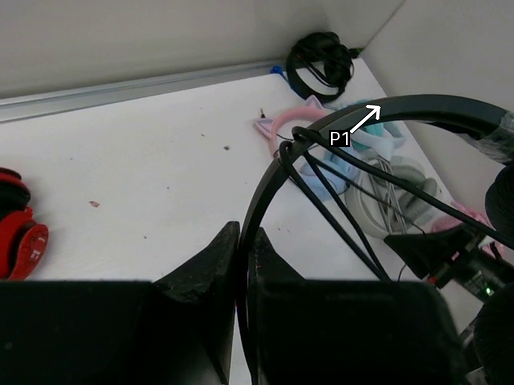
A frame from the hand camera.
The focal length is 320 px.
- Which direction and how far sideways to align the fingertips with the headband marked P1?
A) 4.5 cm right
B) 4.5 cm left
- A
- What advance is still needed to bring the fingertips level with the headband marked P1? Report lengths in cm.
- 0.5 cm
